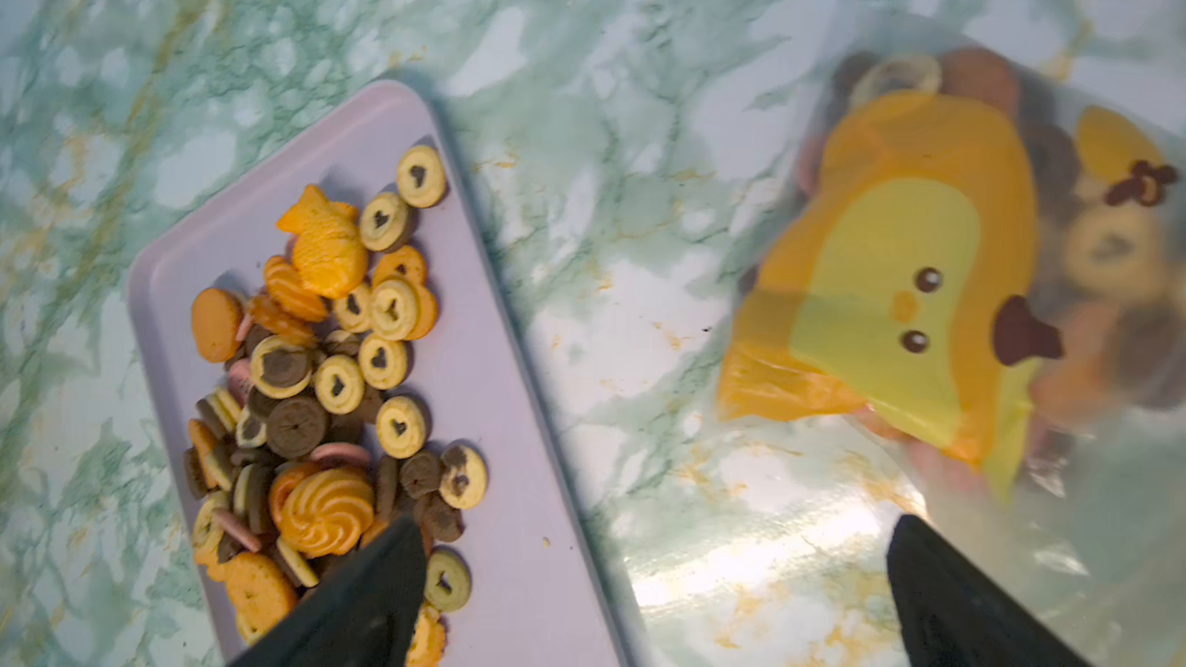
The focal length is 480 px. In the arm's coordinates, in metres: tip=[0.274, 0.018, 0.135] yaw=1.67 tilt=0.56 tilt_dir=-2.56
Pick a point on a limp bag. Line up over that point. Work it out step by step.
Limp bag: at (1028, 289)
Going straight down, the gripper lands at: (722, 398)
Error right in the image ~ 0.093 m
Error up in the image ~ 0.047 m
Image right, in the arm's axes = (cos(yaw), sin(yaw)) = (cos(1.67), sin(1.67)) = (-0.099, 0.995)
Image up, in the arm's axes = (-sin(yaw), cos(yaw)) = (-0.995, -0.099)
Move = error right * image right + error up * image up = 0.093 * (-0.099, 0.995) + 0.047 * (-0.995, -0.099) = (-0.056, 0.088) m
Goal = tip + move = (0.274, 0.018) + (-0.056, 0.088) = (0.218, 0.106) m
Length of the move = sqrt((-0.056)**2 + 0.088**2) = 0.104 m
Lined up before moving (within 0.02 m)? 0.104 >= 0.02, so no
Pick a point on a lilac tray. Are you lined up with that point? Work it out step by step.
Lilac tray: at (532, 650)
Going straight down, the gripper lands at: (722, 398)
Error right in the image ~ -0.095 m
Error up in the image ~ -0.125 m
Image right, in the arm's axes = (cos(yaw), sin(yaw)) = (cos(1.67), sin(1.67)) = (-0.099, 0.995)
Image up, in the arm's axes = (-sin(yaw), cos(yaw)) = (-0.995, -0.099)
Move = error right * image right + error up * image up = -0.095 * (-0.099, 0.995) + (-0.125) * (-0.995, -0.099) = (0.134, -0.082) m
Goal = tip + move = (0.274, 0.018) + (0.134, -0.082) = (0.408, -0.064) m
Length of the move = sqrt(0.134**2 + (-0.082)**2) = 0.157 m
Lined up (within 0.02 m)? 0.157 >= 0.02, so no
